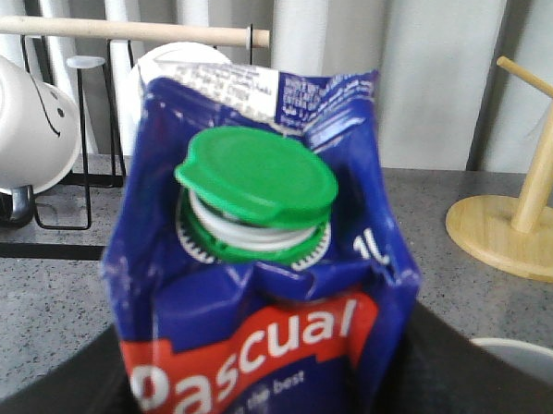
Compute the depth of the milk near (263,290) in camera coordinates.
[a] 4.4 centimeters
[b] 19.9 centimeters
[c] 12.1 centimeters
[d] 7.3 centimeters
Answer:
d
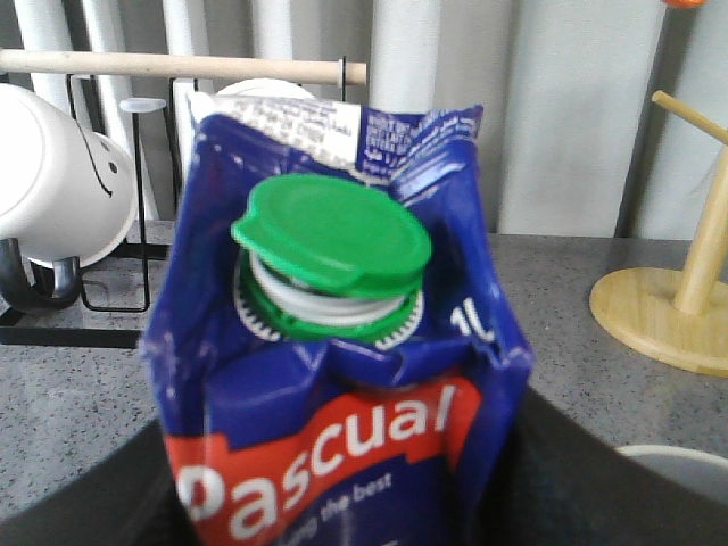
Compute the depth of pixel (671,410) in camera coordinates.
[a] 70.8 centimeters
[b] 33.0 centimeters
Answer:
b
